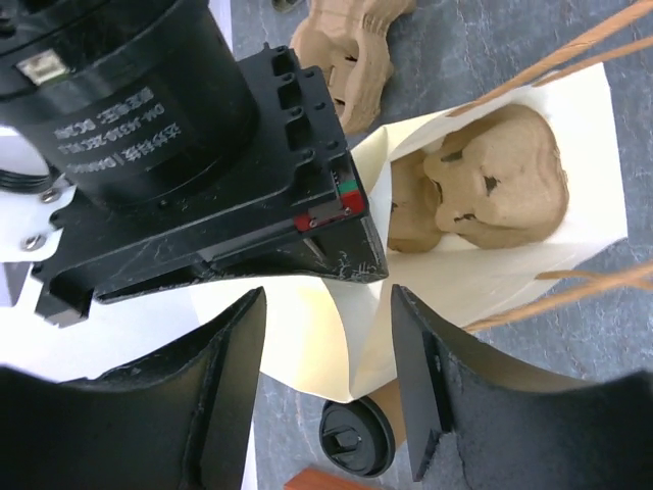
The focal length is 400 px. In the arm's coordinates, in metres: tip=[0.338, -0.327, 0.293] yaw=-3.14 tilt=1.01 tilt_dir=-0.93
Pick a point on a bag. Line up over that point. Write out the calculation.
Bag: pixel (350, 316)
Where the gripper would land: (527, 243)
Error right in the image: about -0.023 m
Error up in the image: about -0.022 m
Image right, in the arm's axes = (cos(yaw), sin(yaw)) = (cos(-3.14), sin(-3.14)) = (-1.000, -0.002)
Image up, in the arm's axes = (-sin(yaw), cos(yaw)) = (0.002, -1.000)
Move = error right * image right + error up * image up = -0.023 * (-1.000, -0.002) + (-0.022) * (0.002, -1.000) = (0.023, 0.022) m
New position = tip + move = (0.338, -0.327) + (0.023, 0.022) = (0.361, -0.305) m
Length of the move = sqrt(0.023^2 + 0.022^2) = 0.032 m
Already lined up (within 0.02 m)? 0.032 >= 0.02, so no
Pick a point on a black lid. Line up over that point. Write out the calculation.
Black lid: pixel (357, 438)
Where the gripper would land: (527, 243)
Error right in the image: about -0.131 m
Error up in the image: about -0.199 m
Image right, in the arm's axes = (cos(yaw), sin(yaw)) = (cos(-3.14), sin(-3.14)) = (-1.000, -0.002)
Image up, in the arm's axes = (-sin(yaw), cos(yaw)) = (0.002, -1.000)
Move = error right * image right + error up * image up = -0.131 * (-1.000, -0.002) + (-0.199) * (0.002, -1.000) = (0.131, 0.199) m
New position = tip + move = (0.338, -0.327) + (0.131, 0.199) = (0.469, -0.128) m
Length of the move = sqrt(0.131^2 + 0.199^2) = 0.238 m
Already lined up (within 0.02 m)? 0.238 >= 0.02, so no
